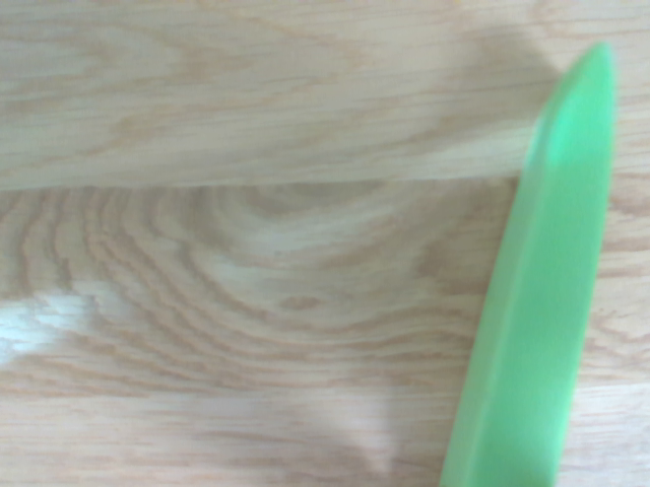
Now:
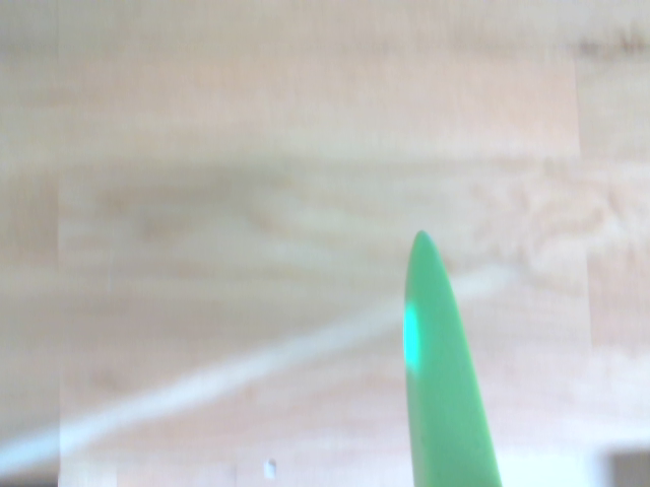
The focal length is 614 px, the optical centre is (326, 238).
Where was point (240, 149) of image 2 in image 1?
out of view
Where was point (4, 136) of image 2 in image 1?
out of view
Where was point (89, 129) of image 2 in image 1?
out of view
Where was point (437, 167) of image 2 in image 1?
out of view
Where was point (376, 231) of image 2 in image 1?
out of view
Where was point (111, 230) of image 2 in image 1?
out of view
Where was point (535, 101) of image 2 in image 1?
out of view
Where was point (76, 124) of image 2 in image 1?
out of view
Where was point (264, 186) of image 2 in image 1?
out of view
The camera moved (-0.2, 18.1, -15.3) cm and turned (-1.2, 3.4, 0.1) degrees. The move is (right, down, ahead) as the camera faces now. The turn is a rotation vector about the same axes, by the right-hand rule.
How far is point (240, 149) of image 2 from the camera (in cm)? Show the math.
In image 1: out of view, so can't triangulate
Estimated depth: about 29.3 cm
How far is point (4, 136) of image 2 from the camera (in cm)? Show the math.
In image 1: out of view, so can't triangulate
Estimated depth: about 28.6 cm
